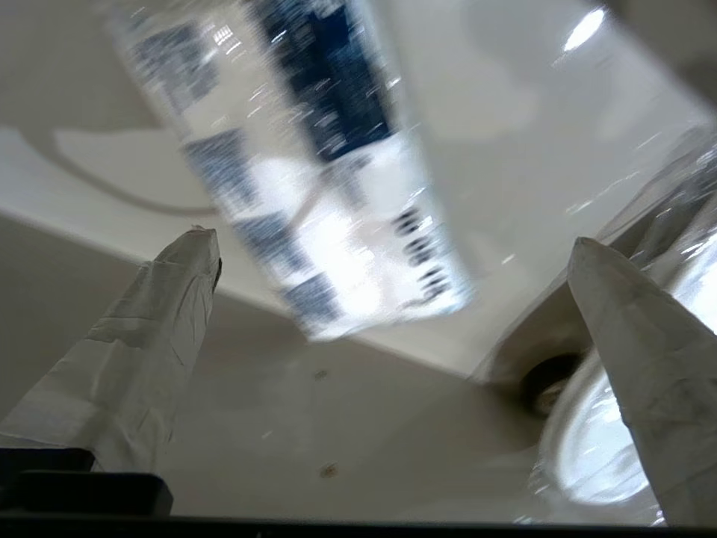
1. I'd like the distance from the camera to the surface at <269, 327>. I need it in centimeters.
About 30.0 cm.
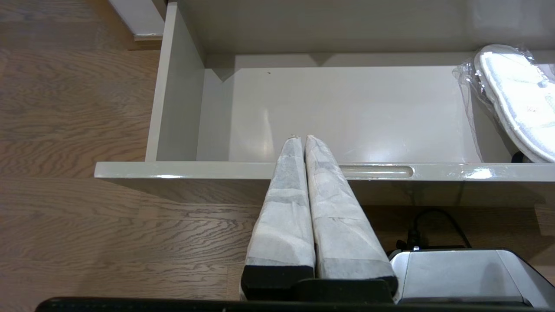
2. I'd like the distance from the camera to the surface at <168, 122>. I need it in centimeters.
About 41.5 cm.
